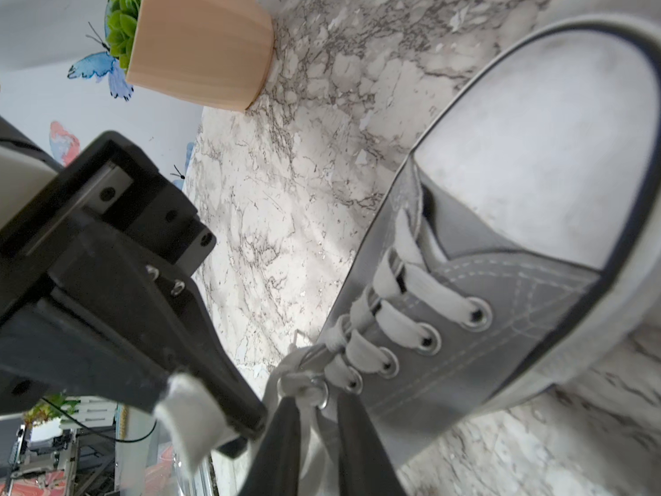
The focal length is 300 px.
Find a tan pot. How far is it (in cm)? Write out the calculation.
Pixel: (203, 39)
Opposite edges: (137, 26), (272, 53)
Apparent size = √((272 - 137)² + (53 - 26)²) = 138 px
Actual size ≈ 12.8 cm
Distance from the camera = focal length · actual size / apparent size = 300 · 12.8 / 138 = 27.8 cm
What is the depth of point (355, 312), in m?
0.112
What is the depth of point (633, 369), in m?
0.089
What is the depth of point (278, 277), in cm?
25.6
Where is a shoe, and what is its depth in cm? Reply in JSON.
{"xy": [538, 225], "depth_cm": 7.6}
